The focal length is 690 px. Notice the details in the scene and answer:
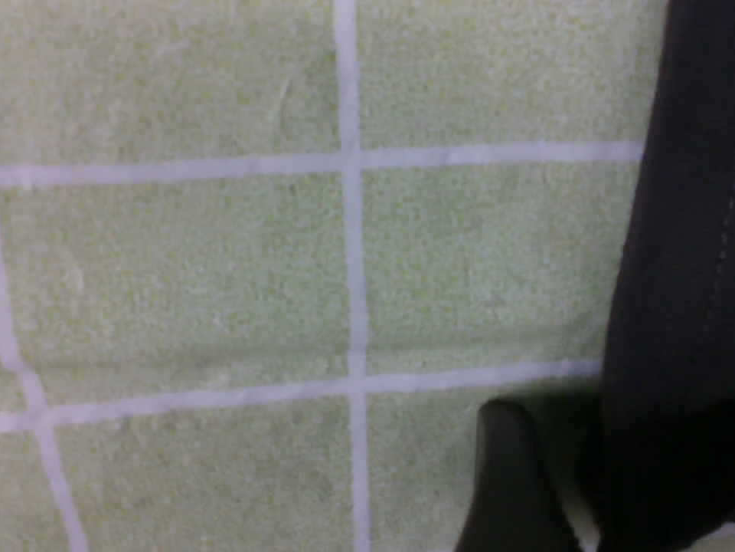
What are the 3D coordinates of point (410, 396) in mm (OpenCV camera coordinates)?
(7, 20, 115)

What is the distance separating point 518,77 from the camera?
0.094m

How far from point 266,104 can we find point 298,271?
24 mm

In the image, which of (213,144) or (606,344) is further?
(606,344)

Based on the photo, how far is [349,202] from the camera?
9.9 cm

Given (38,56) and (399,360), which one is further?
(399,360)

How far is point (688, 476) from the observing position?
119 millimetres

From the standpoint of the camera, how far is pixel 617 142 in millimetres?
100

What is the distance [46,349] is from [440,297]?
0.059 meters

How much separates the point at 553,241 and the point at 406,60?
0.036 meters

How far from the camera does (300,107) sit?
92mm

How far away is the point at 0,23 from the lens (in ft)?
0.277

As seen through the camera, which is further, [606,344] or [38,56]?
[606,344]

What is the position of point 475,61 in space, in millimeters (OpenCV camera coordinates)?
(14, -29, 92)

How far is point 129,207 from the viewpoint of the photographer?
0.314 feet

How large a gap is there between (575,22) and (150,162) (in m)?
0.059

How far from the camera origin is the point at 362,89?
9.2cm

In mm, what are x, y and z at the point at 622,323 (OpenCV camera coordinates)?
(41, 8, 110)

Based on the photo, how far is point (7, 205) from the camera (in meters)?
0.094

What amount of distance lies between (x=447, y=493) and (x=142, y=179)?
0.076m

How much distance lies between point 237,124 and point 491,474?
5.9 centimetres
